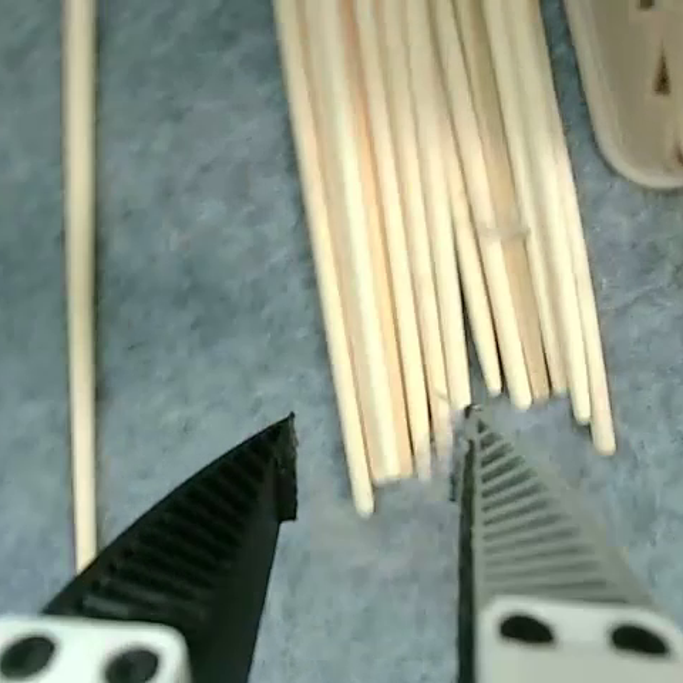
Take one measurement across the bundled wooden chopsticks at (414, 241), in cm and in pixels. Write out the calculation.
True size ≈ 6.5 cm
Edges: (314, 258), (580, 214)
Apparent size = √((580 - 314)² + (258 - 214)²) = 270 px
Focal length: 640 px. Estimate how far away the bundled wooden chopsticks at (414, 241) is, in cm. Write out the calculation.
Distance from the camera = focal length × true size / apparent size = 640 × 6.5 / 270 = 15.4 cm
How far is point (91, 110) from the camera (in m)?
0.157
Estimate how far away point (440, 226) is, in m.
0.158
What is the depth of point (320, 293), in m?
0.167
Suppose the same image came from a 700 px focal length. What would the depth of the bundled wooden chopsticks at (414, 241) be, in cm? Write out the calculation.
Distance from the camera = focal length × true size / apparent size = 700 × 6.5 / 270 = 16.9 cm
